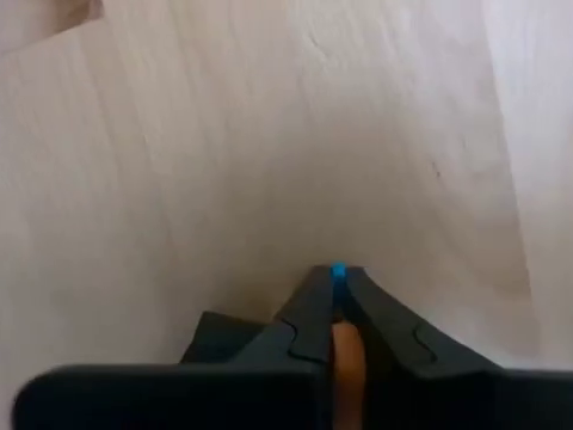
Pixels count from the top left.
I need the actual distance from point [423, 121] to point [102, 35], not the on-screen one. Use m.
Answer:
0.087 m or so.
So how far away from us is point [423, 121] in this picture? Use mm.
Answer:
Looks like 93 mm.
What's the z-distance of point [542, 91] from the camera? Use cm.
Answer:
Close to 8.7 cm.
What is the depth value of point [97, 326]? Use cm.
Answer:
Point [97, 326] sits about 12.2 cm away.
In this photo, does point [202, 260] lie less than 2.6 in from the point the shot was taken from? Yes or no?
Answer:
No
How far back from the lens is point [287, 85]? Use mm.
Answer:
The depth is 98 mm.
